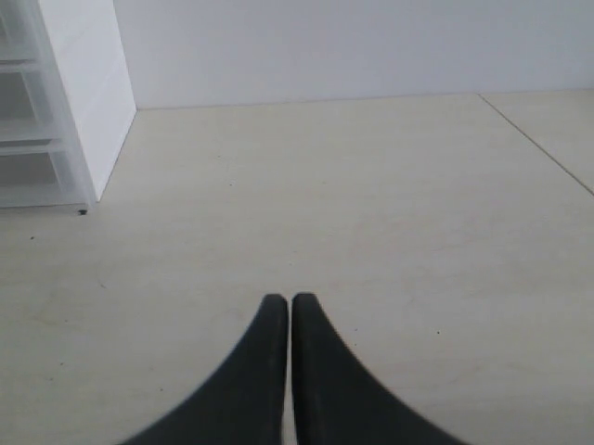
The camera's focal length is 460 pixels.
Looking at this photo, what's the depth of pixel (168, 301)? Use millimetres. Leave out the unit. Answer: 359
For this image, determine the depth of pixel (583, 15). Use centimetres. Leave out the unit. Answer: 64.4
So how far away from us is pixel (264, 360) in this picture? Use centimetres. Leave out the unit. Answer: 8.3
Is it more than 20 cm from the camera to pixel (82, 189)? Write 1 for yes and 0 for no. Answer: 1
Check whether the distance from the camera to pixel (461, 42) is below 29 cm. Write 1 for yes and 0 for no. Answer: 0
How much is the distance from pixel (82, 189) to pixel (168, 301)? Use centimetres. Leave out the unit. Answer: 17.3
